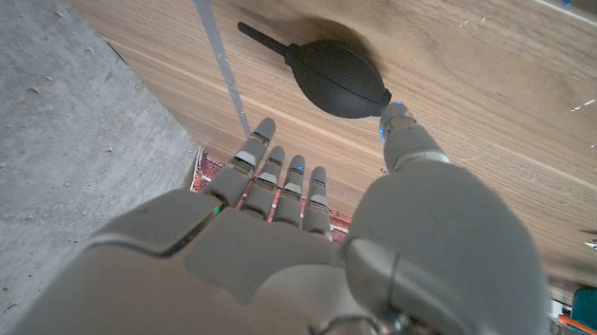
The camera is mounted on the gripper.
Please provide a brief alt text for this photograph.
Grey robotic hand beside a black air blower

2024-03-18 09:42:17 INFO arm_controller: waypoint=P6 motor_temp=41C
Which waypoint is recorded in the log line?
The recorded waypoint is P6.

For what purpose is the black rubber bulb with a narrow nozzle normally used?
Blowing dust off delicate items

Please estimate how far the surface at 547,249 lies from the black air blower @ 338,78.
Approx. 20.5 inches

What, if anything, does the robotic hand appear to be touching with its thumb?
The end of the black air blower

Which is the more faraway one, the surface at 160,99 or the black air blower @ 338,78?
The surface at 160,99

